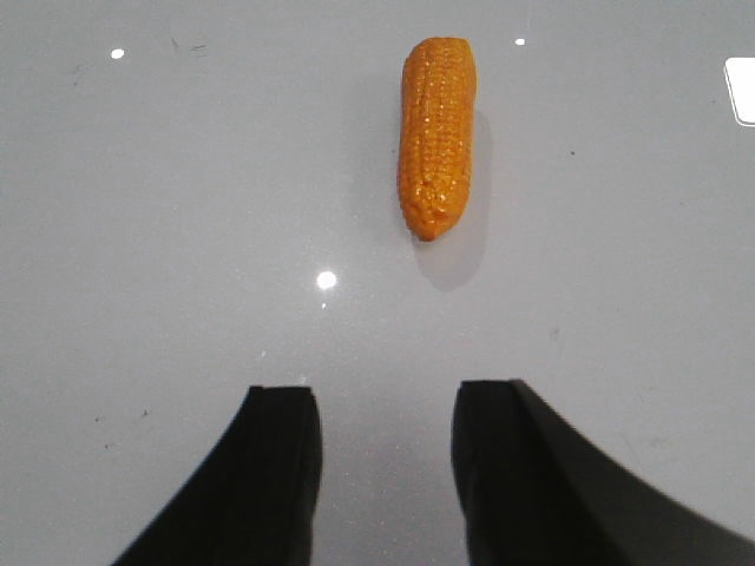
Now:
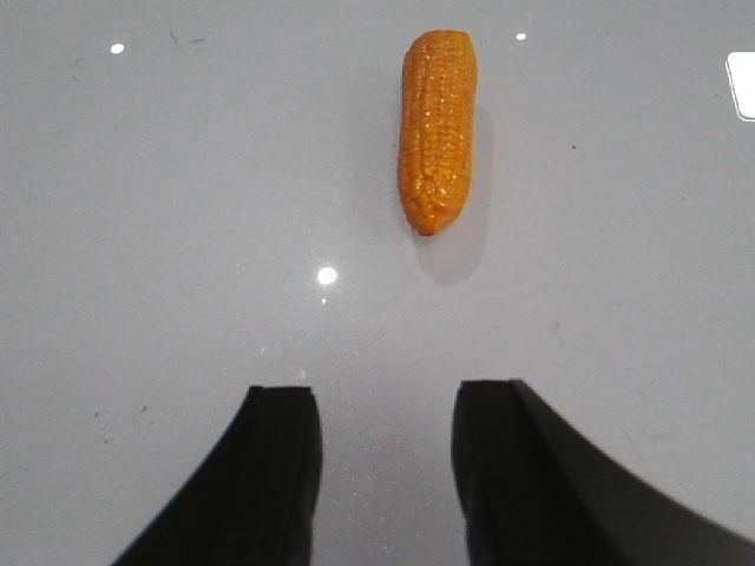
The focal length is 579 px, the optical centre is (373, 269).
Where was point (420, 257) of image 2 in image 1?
[420, 262]
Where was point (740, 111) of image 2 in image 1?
[739, 116]
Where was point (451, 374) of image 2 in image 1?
[450, 379]
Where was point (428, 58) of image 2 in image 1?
[428, 64]
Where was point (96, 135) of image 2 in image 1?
[97, 140]
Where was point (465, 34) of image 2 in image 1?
[464, 41]
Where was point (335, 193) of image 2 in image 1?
[335, 199]
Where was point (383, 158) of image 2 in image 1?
[383, 163]
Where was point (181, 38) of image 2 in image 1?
[181, 44]
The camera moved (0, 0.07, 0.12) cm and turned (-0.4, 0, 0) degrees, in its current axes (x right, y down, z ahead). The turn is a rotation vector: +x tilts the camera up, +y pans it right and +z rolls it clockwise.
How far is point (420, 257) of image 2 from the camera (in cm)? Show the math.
In image 1: (420, 262)
Lens distortion: small
With the camera's turn undone = (420, 262) rotated by (0.4, 0, 0) degrees = (420, 258)
Disparity in y = 258 - 257 = 1 px, too small to triangulate
Depth by eye ~ 31.0 cm
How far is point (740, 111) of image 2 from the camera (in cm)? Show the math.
In image 1: (739, 116)
Lens distortion: small
With the camera's turn undone = (739, 116) rotated by (0.4, 0, 0) degrees = (740, 112)
Disparity in y = 112 - 111 = 1 px, too small to triangulate
Depth by eye ~ 34.3 cm
